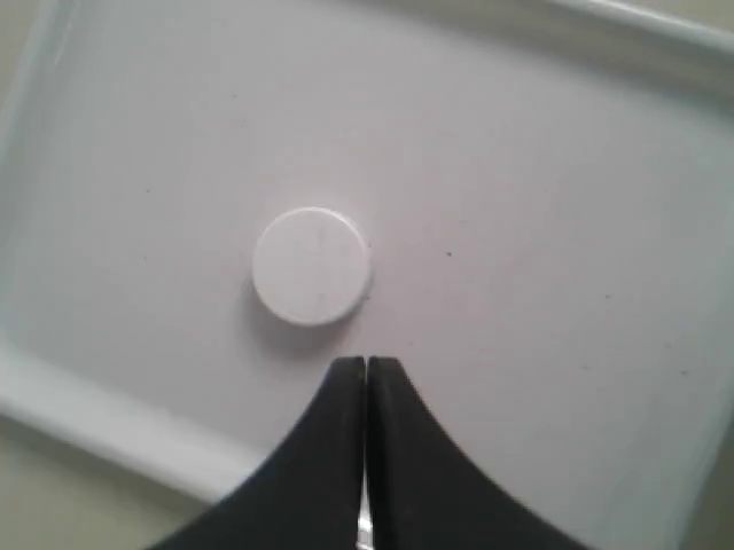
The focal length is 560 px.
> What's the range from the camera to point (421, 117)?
0.198 m
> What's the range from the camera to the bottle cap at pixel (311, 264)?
0.197 m
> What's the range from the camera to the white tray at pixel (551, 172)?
0.193 m
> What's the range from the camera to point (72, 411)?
0.203 m
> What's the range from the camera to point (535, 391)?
0.190 m
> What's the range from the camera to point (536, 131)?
0.194 m
